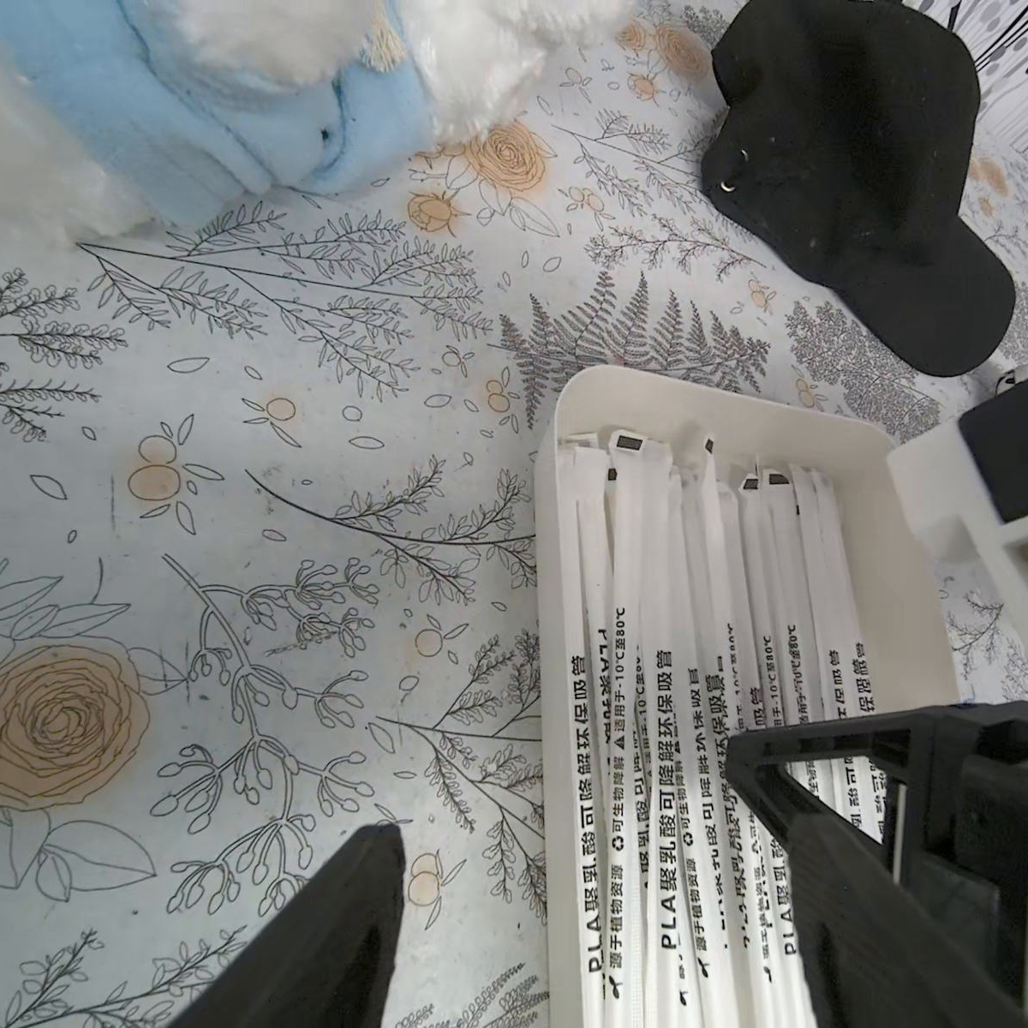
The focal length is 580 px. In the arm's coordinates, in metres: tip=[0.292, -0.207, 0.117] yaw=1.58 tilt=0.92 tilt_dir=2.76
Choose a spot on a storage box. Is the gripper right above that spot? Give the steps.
Storage box: at (911, 579)
Spot straight below the gripper: (437, 799)
Offset right in the picture ~ 0.203 m
Offset up in the picture ~ 0.081 m
Picture right, in the arm's axes = (cos(yaw), sin(yaw)) = (cos(1.58), sin(1.58)) = (-0.009, 1.000)
Picture up, in the arm's axes = (-sin(yaw), cos(yaw)) = (-1.000, -0.009)
Move = offset right * picture right + offset up * picture up = 0.203 * (-0.009, 1.000) + 0.081 * (-1.000, -0.009) = (-0.083, 0.202) m
New position = tip + move = (0.292, -0.207) + (-0.083, 0.202) = (0.209, -0.005) m
Length of the move = sqrt((-0.083)**2 + 0.202**2) = 0.218 m
Lined up (within 0.02 m)? 0.218 >= 0.02, so no
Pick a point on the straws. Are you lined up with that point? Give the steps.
Straws: at (655, 623)
Spot straight below the gripper: (437, 799)
Offset right in the picture ~ 0.078 m
Offset up in the picture ~ 0.056 m
Picture right, in the arm's axes = (cos(yaw), sin(yaw)) = (cos(1.58), sin(1.58)) = (-0.009, 1.000)
Picture up, in the arm's axes = (-sin(yaw), cos(yaw)) = (-1.000, -0.009)
Move = offset right * picture right + offset up * picture up = 0.078 * (-0.009, 1.000) + 0.056 * (-1.000, -0.009) = (-0.057, 0.077) m
New position = tip + move = (0.292, -0.207) + (-0.057, 0.077) = (0.235, -0.130) m
Length of the move = sqrt((-0.057)**2 + 0.077**2) = 0.096 m
Lined up (within 0.02 m)? 0.096 >= 0.02, so no
